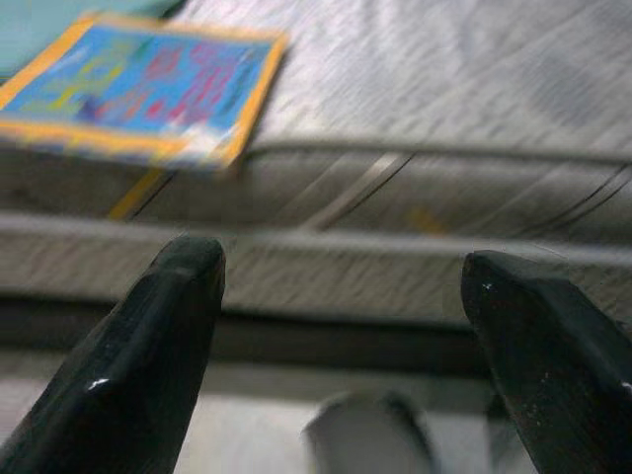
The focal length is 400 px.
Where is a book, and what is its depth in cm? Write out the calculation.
Position in the image: (138, 93)
Edges: (13, 76), (262, 104)
Apparent size = √((262 − 13)² + (104 − 76)²) = 251 px
Actual size ≈ 18.3 cm
Depth = focal length × actual size / apparent size = 400 × 18.3 / 251 = 29.2 cm
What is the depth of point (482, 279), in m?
0.091
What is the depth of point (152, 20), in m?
0.345
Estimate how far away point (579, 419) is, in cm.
6.0
